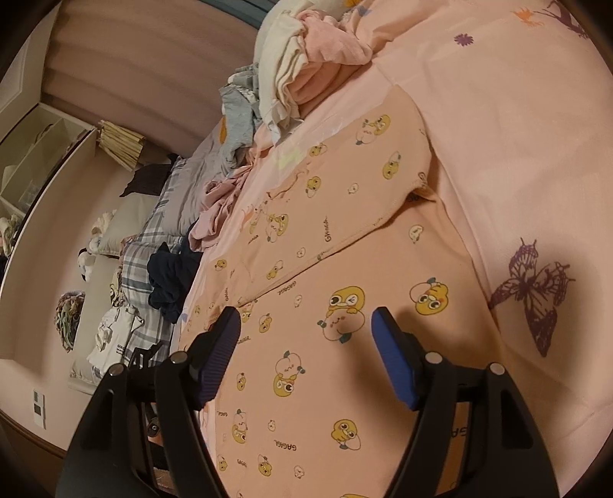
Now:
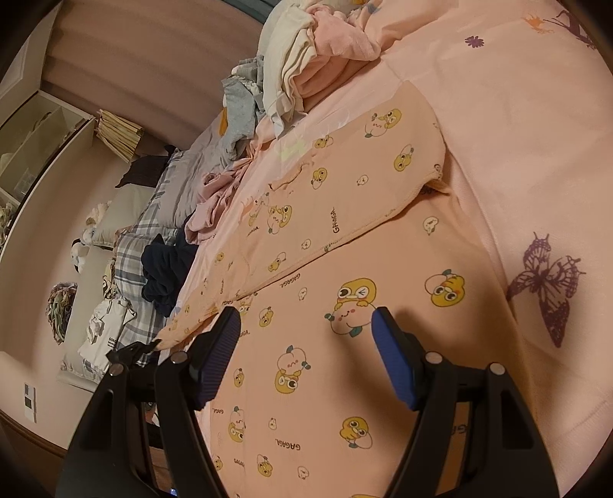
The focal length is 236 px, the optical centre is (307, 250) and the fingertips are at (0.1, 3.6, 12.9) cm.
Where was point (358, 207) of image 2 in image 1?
[349, 216]
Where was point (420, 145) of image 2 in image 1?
[406, 152]
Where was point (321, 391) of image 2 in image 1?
[314, 394]
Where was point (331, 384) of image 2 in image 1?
[323, 388]
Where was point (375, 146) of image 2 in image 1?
[365, 153]
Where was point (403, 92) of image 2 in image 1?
[392, 97]
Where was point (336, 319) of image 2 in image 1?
[327, 325]
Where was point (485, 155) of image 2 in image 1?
[472, 158]
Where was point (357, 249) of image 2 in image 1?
[347, 258]
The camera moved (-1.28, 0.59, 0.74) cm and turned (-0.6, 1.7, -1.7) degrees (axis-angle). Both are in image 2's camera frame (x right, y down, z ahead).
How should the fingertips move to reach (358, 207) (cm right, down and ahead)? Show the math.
In image 1: (349, 216)
Lens distortion: too large to triangulate
Estimated depth ≈ 20.2 cm
Right of the camera ≈ 4.5 cm
Down from the camera ≈ -3.8 cm
Offset = (right, down, depth) - fingertips = (4.5, -3.8, 20.2) - (0.1, 3.6, 12.9) = (4.4, -7.4, 7.3) cm
If I closed now, would that point be between the fingertips? no
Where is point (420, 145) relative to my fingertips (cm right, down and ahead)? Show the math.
In image 1: (406, 152)
Lens distortion: too large to triangulate
Estimated depth ≈ 15.9 cm
Right of the camera ≈ 9.0 cm
Down from the camera ≈ -8.3 cm
Offset = (right, down, depth) - fingertips = (9.0, -8.3, 15.9) - (0.1, 3.6, 12.9) = (8.9, -11.9, 3.0) cm
If I closed now, would that point be between the fingertips? no
